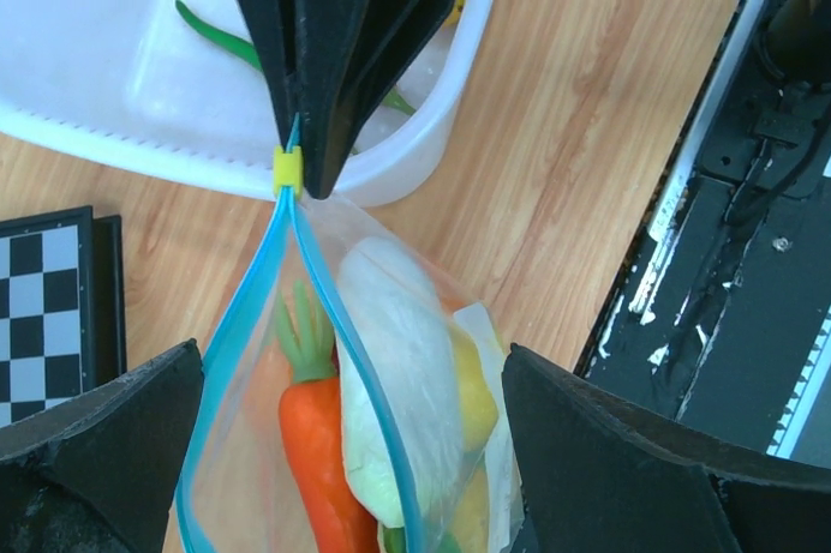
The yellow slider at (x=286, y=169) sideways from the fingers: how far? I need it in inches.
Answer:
0.7 inches left
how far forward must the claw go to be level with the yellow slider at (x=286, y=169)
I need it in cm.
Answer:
3.9 centimeters
